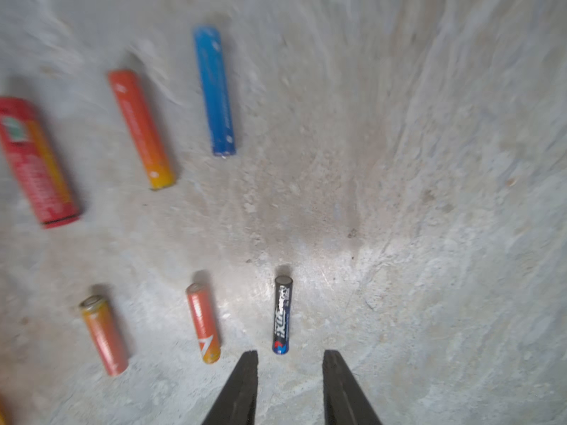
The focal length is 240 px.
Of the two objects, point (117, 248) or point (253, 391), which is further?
point (117, 248)

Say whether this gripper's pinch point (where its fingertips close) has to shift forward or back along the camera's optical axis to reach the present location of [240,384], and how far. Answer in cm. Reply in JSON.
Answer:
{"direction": "back", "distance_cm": 2.0}

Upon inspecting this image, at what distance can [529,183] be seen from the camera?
124mm

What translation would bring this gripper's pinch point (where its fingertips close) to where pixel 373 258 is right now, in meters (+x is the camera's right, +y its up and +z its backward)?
(0.047, 0.031, -0.039)

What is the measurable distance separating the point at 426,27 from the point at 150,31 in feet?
0.377

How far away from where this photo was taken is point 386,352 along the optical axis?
14.8 cm

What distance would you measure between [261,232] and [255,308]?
43 mm

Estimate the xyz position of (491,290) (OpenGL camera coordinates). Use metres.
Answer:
(0.127, -0.045, -0.140)

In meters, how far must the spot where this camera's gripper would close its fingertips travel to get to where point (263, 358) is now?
0.062

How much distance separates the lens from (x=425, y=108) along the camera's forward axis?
0.370 ft

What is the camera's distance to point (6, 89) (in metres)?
0.104

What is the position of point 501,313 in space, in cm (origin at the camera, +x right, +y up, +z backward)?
(13.9, -6.0, -14.5)

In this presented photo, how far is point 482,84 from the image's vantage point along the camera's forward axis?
0.111m

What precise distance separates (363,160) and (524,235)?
0.105 m

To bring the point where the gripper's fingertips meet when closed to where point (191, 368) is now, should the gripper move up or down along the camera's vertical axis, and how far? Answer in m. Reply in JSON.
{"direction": "down", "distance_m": 0.034}

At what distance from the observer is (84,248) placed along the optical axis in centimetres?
12.2

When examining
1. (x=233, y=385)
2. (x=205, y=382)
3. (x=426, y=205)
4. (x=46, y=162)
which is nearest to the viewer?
(x=233, y=385)

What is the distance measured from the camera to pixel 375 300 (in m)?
0.138

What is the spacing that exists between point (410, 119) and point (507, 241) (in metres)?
0.090

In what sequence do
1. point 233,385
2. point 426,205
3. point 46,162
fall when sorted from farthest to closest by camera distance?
point 426,205 → point 46,162 → point 233,385

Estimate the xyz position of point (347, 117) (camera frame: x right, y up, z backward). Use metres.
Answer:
(0.030, 0.041, -0.113)

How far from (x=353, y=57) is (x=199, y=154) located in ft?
0.262

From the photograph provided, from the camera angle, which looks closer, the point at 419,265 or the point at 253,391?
the point at 253,391

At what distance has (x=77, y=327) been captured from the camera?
134 millimetres

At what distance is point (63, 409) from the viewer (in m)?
0.148

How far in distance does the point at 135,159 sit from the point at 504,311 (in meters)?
0.225
